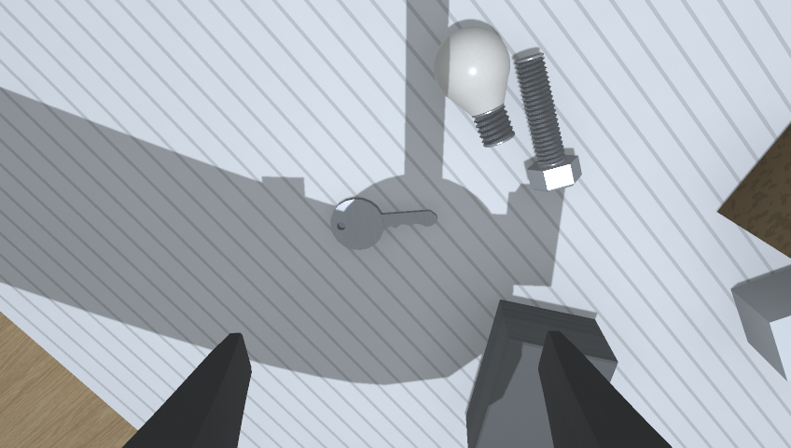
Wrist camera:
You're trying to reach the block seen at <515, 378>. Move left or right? Right.
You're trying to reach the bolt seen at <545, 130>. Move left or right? Right.
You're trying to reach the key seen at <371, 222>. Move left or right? Left.
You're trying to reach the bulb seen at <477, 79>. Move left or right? Right.
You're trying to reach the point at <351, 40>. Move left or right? Left.
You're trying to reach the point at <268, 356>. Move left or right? Left.
